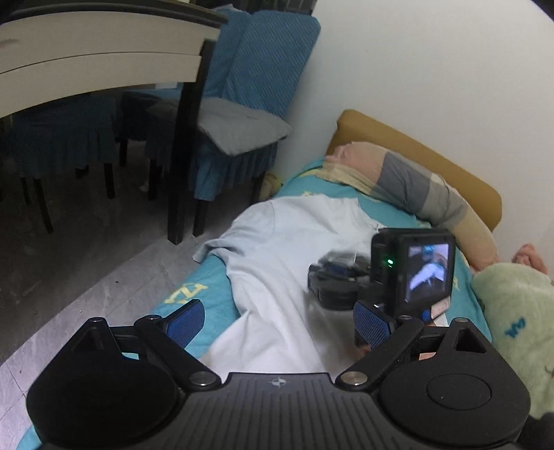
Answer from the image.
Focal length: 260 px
Input: Tell me the distance from the viewpoint to the bed @ (x=214, y=294).
Output: Approximately 30.4 centimeters
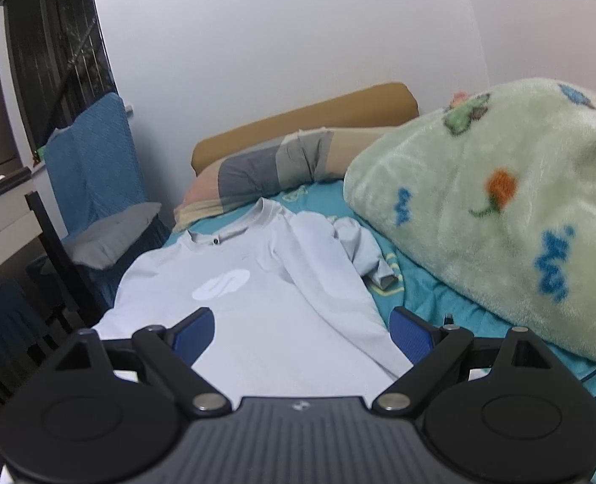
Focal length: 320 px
Input: Tell me the distance from the viewpoint to the shirt @ (x=263, y=313).
Output: Approximately 36.0 centimeters
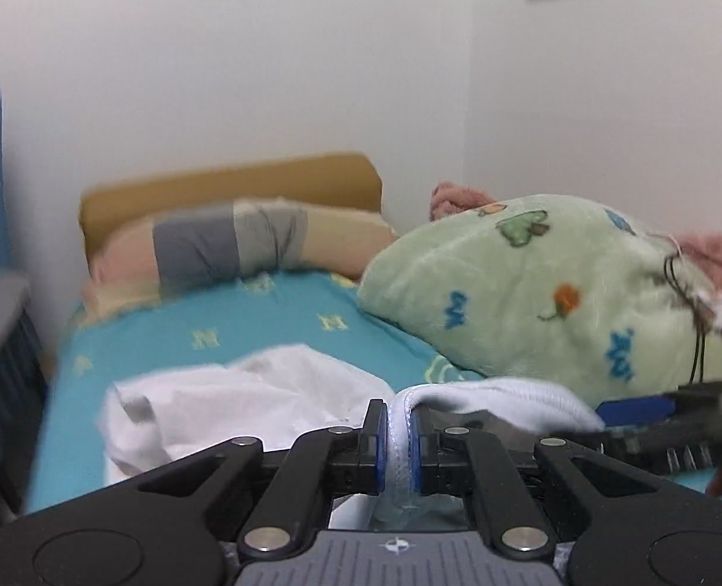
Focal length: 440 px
Input: Tell me the distance from the viewpoint to the striped pillow @ (x=240, y=248).
Output: Approximately 80.4 centimeters
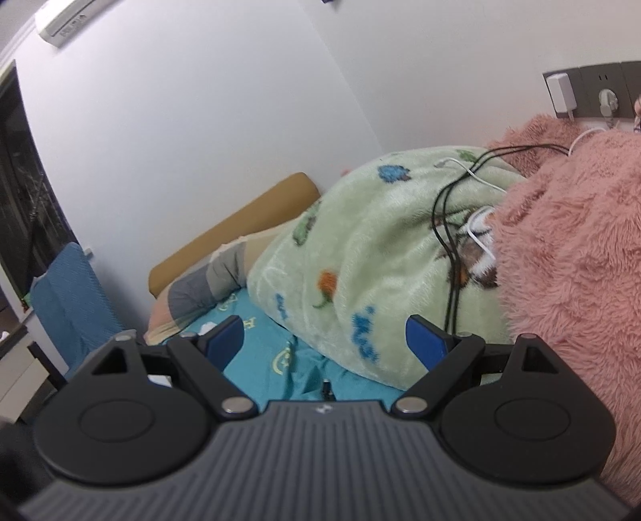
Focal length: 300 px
Input: Tell me the distance from the viewpoint to pixel (x=119, y=60).
Output: Approximately 93.0 centimeters
